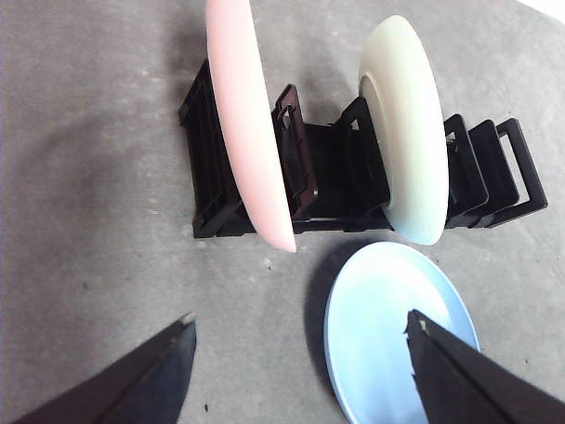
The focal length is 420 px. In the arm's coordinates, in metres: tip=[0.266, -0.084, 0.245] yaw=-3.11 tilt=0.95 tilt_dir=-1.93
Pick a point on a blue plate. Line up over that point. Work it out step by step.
Blue plate: at (393, 344)
Where the gripper would land: (156, 399)
Error right in the picture ≈ 0.215 m
Error up in the picture ≈ 0.057 m
Picture right, in the arm's axes = (cos(yaw), sin(yaw)) = (cos(-3.11), sin(-3.11)) = (-1.000, -0.032)
Picture up, in the arm's axes = (-sin(yaw), cos(yaw)) = (0.032, -1.000)
Move = error right × picture right + error up × picture up = 0.215 × (-1.000, -0.032) + 0.057 × (0.032, -1.000) = (-0.213, -0.064) m
New position = tip + move = (0.266, -0.084) + (-0.213, -0.064) = (0.053, -0.148) m
Length of the move = √((-0.213)² + (-0.064)²) = 0.222 m
Lined up before moving (within 0.02 m)? 0.222 ≥ 0.02, so no
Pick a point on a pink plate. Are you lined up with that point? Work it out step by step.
Pink plate: at (241, 121)
Where the gripper would land: (156, 399)
Error right in the picture ≈ -0.006 m (measured in the arm's xy plane; from this camera angle, the point appears right of the landing spot)
Error up in the picture ≈ 0.121 m
Picture right, in the arm's axes = (cos(yaw), sin(yaw)) = (cos(-3.11), sin(-3.11)) = (-1.000, -0.032)
Picture up, in the arm's axes = (-sin(yaw), cos(yaw)) = (0.032, -1.000)
Move = error right × picture right + error up × picture up = -0.006 × (-1.000, -0.032) + 0.121 × (0.032, -1.000) = (0.010, -0.121) m
New position = tip + move = (0.266, -0.084) + (0.010, -0.121) = (0.276, -0.205) m
Length of the move = √(0.010² + (-0.121)²) = 0.121 m
Lined up (within 0.02 m)? 0.121 ≥ 0.02, so no
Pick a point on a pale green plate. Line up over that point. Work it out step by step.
Pale green plate: at (407, 129)
Where the gripper would land: (156, 399)
Error right in the picture ≈ 0.118 m
Error up in the picture ≈ 0.169 m
Picture right, in the arm's axes = (cos(yaw), sin(yaw)) = (cos(-3.11), sin(-3.11)) = (-1.000, -0.032)
Picture up, in the arm's axes = (-sin(yaw), cos(yaw)) = (0.032, -1.000)
Move = error right × picture right + error up × picture up = 0.118 × (-1.000, -0.032) + 0.169 × (0.032, -1.000) = (-0.113, -0.173) m
New position = tip + move = (0.266, -0.084) + (-0.113, -0.173) = (0.153, -0.257) m
Length of the move = √((-0.113)² + (-0.173)²) = 0.207 m
Lined up before moving (within 0.02 m)? 0.207 ≥ 0.02, so no
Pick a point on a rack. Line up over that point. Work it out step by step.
Rack: at (324, 166)
Where the gripper would land: (156, 399)
Error right in the picture ≈ 0.129 m
Error up in the picture ≈ 0.224 m
Picture right, in the arm's axes = (cos(yaw), sin(yaw)) = (cos(-3.11), sin(-3.11)) = (-1.000, -0.032)
Picture up, in the arm's axes = (-sin(yaw), cos(yaw)) = (0.032, -1.000)
Move = error right × picture right + error up × picture up = 0.129 × (-1.000, -0.032) + 0.224 × (0.032, -1.000) = (-0.122, -0.228) m
New position = tip + move = (0.266, -0.084) + (-0.122, -0.228) = (0.144, -0.312) m
Length of the move = √((-0.122)² + (-0.228)²) = 0.259 m
Lined up before moving (within 0.02 m)? 0.259 ≥ 0.02, so no
